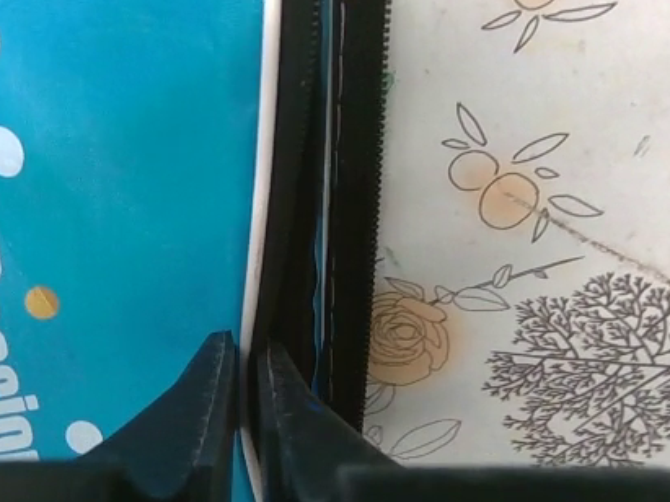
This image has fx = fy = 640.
Is it the case that the spot at (620, 372) lies farther from the camera than the spot at (649, 113)? Answer yes or no.
yes
If you measured from the camera, would the spot at (108, 450) or the spot at (124, 186) be closer?
the spot at (108, 450)
Give me the depth of the spot at (654, 317). In centimetres, please.
14.7 cm
Report the depth value at the spot at (341, 199). In centimetres, please.
14.1 cm
What's the distance to the spot at (145, 18) from the camera position in centimetres?
13.1 cm
